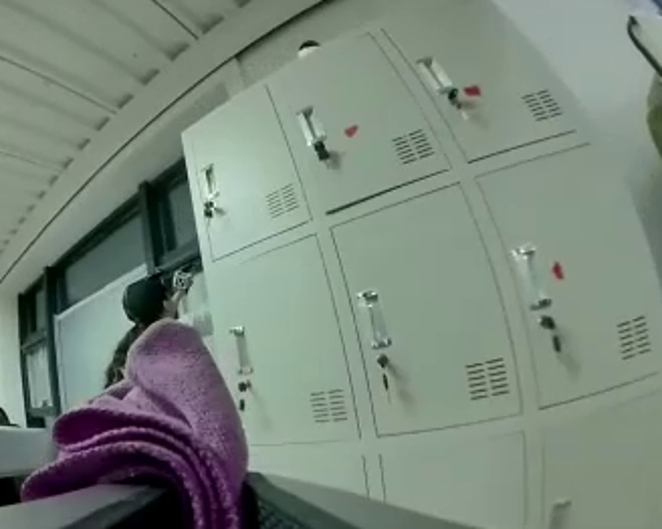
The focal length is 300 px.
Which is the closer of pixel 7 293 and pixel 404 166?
pixel 404 166

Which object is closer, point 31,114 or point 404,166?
point 404,166

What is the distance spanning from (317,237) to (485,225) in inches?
12.73

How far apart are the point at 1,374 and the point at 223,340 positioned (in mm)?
3820

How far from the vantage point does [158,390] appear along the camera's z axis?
0.087 m

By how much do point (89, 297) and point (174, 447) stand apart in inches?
112.63

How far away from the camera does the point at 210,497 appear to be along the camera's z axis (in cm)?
7.1

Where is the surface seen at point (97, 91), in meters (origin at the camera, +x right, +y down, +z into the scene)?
(-1.341, -1.191, 1.474)

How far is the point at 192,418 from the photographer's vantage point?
0.278ft

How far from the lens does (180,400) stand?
0.287ft

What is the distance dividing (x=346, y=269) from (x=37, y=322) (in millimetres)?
3969

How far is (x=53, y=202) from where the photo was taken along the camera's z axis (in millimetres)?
1872

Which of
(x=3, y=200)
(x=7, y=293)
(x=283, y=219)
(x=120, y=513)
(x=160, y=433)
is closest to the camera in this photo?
(x=120, y=513)

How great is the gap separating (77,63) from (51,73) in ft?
0.574

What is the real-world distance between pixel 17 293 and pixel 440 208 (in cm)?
449.4

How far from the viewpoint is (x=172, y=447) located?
0.073m

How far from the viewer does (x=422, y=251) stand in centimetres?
60.8

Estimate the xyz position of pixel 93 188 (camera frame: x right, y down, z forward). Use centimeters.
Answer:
(-168.6, -65.5, 181.2)

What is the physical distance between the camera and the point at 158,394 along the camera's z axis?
0.284 feet

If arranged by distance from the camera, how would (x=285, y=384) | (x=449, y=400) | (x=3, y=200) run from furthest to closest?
(x=3, y=200)
(x=285, y=384)
(x=449, y=400)

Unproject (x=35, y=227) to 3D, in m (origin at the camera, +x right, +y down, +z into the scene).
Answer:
(-2.623, -0.495, 1.955)

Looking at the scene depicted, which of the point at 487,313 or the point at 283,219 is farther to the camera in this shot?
the point at 283,219

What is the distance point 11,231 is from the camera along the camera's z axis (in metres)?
1.999
